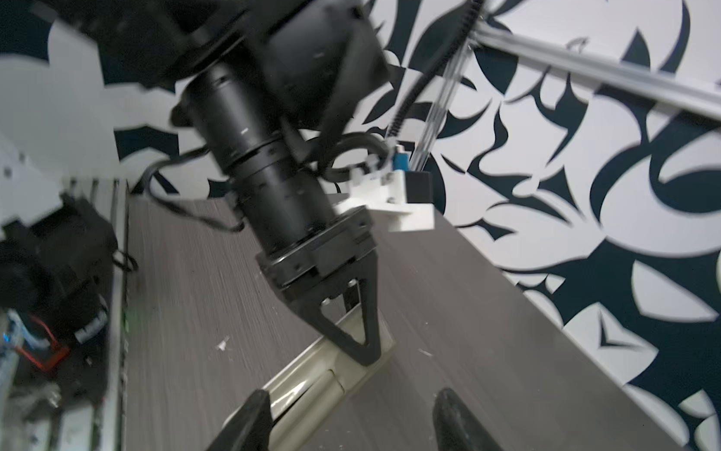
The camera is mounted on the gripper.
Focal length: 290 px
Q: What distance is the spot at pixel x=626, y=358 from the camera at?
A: 536 mm
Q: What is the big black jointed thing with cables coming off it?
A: A robot arm
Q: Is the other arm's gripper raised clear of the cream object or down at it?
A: Down at it
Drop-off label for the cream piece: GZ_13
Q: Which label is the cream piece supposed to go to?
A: The cream piece goes to GZ_13.
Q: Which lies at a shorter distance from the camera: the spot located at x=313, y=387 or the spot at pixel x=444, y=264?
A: The spot located at x=313, y=387
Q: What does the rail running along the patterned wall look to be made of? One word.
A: Metal
